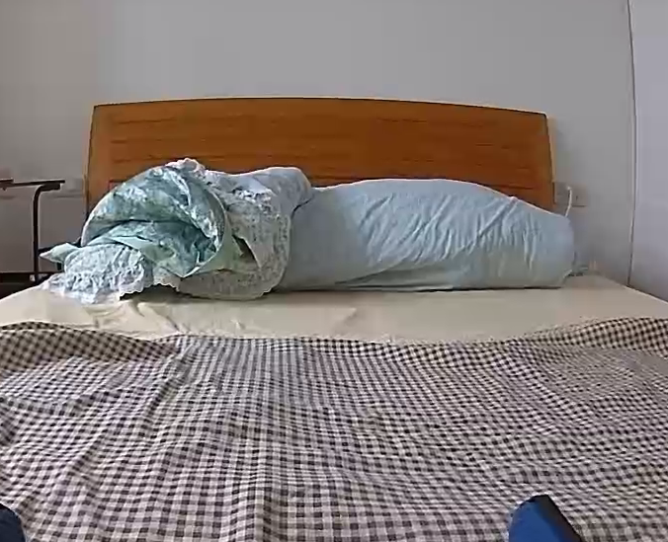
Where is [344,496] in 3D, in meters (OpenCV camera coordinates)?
(0.010, 0.174, 0.453)

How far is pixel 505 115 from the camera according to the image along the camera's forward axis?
2270 millimetres

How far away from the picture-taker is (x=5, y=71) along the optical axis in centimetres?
213.5

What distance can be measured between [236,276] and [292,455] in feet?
2.952

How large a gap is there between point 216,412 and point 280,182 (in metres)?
0.980

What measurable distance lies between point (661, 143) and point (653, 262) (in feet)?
1.562

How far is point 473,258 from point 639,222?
48.40 inches

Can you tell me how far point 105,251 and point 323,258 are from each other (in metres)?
0.542

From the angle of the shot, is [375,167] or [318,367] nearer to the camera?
[318,367]

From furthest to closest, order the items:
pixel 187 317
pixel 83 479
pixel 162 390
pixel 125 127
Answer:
pixel 125 127, pixel 187 317, pixel 162 390, pixel 83 479

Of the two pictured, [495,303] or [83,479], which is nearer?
[83,479]

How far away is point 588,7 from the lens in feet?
7.513

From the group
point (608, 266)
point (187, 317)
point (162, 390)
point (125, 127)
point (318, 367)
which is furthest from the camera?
point (608, 266)

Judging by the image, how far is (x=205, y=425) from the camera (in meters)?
0.587

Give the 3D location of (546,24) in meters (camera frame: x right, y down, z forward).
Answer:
(0.899, -1.035, 2.287)

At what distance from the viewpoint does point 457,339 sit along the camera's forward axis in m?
1.077

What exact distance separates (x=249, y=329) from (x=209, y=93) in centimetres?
138.9

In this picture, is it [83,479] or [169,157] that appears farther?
[169,157]

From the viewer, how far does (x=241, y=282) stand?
1410 millimetres

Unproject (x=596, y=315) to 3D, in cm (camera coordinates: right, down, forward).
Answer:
(60.3, 8.8, 130.5)

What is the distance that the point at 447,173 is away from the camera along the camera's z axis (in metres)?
2.219

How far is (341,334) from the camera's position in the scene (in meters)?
1.102

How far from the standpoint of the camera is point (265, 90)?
2244 millimetres
